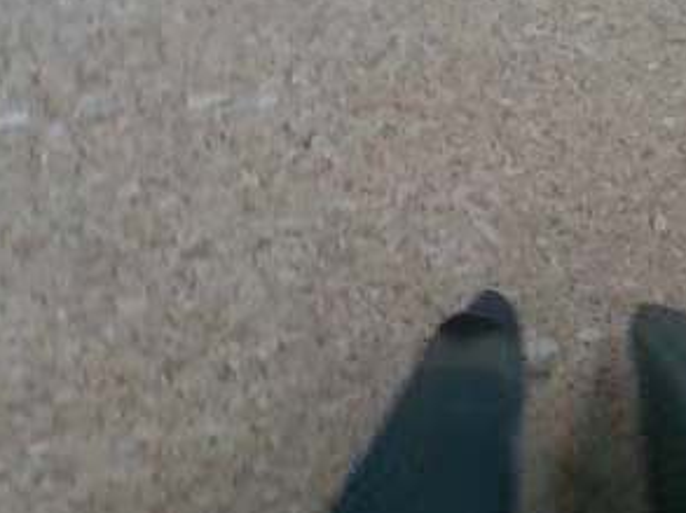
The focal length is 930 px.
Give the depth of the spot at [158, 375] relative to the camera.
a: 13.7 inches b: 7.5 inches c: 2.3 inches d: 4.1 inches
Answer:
d
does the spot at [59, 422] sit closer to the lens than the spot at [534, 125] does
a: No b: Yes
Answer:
b
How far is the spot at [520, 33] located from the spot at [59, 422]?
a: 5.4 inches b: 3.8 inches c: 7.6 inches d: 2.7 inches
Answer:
b
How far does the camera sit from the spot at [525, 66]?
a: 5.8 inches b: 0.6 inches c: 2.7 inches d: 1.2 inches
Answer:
a
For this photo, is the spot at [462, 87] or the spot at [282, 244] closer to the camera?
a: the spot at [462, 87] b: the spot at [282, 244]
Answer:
b
